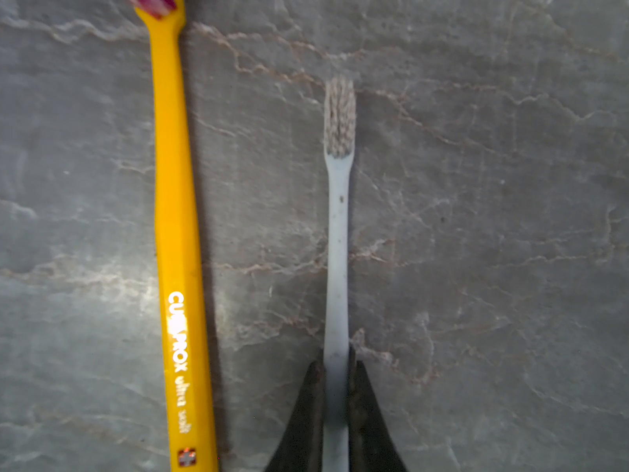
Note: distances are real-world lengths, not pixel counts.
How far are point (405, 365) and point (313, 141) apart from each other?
0.085 metres

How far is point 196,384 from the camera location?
8.8cm

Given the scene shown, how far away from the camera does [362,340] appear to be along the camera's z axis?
0.098 m

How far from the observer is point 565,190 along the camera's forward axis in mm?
97

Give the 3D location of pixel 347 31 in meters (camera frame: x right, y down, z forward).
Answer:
(0.011, -0.063, 0.086)

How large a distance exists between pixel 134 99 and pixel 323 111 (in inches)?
2.31

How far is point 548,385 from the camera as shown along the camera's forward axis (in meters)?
0.106

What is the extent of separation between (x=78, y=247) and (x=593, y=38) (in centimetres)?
19.4

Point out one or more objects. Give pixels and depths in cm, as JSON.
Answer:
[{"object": "pale toothbrush", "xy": [338, 244], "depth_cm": 9.1}, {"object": "yellow toothbrush", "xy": [175, 205], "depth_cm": 8.3}]

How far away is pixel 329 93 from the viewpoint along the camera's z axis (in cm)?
8.5

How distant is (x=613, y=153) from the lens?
0.097 meters

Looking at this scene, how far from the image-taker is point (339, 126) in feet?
0.277

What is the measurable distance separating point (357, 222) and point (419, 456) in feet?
0.302

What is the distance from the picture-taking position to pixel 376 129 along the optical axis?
9.0cm

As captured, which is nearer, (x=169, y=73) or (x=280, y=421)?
(x=169, y=73)

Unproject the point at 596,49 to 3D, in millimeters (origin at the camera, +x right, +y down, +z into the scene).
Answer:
(107, -66, 91)
